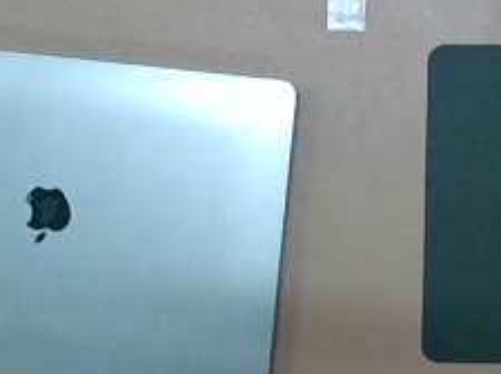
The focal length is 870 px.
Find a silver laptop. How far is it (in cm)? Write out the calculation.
Position in the image: (59, 217)
Edge pixels: (36, 373), (69, 58)
Span in the image = √((69 - 36)² + (373 - 58)²) = 317 px
Actual span ≈ 20.9 cm
Distance = focal length × actual span / span in the image = 870 × 20.9 / 317 = 57.4 cm
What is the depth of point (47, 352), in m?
0.570
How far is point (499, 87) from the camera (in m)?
0.555
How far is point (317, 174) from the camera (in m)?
0.564
